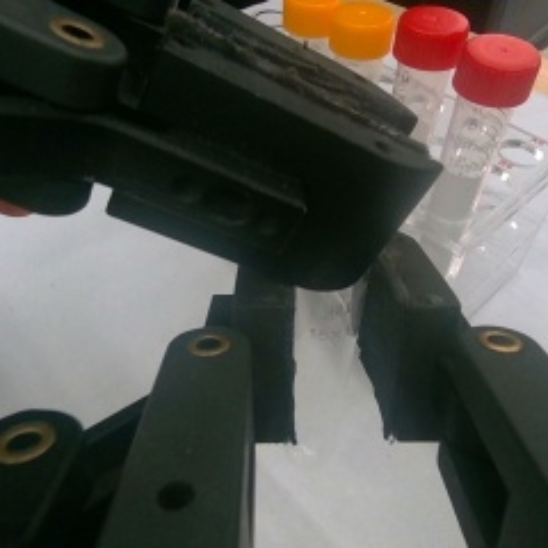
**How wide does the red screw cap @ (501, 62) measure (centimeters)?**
1.9

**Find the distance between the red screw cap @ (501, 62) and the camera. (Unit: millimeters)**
127

